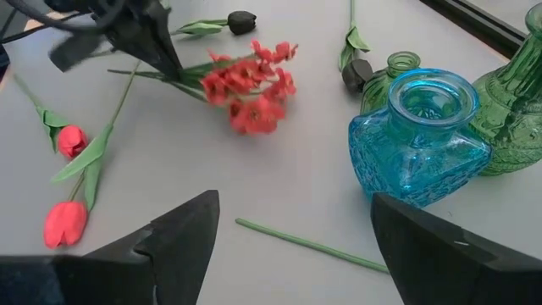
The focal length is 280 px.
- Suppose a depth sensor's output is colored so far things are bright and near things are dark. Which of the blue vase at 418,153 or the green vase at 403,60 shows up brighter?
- The green vase.
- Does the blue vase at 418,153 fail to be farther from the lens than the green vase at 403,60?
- Yes.
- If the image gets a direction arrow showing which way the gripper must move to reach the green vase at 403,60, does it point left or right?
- Right.
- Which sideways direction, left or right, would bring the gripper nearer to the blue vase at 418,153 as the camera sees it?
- Right.
